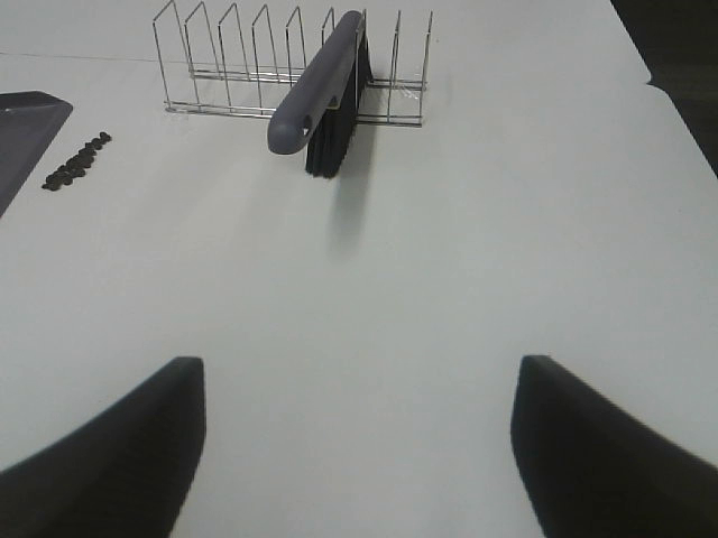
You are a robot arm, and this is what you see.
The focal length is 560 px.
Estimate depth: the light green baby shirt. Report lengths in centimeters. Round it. Not in the image.
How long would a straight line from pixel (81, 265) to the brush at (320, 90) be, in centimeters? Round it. About 25 centimetres.
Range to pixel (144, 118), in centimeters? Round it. About 64 centimetres.
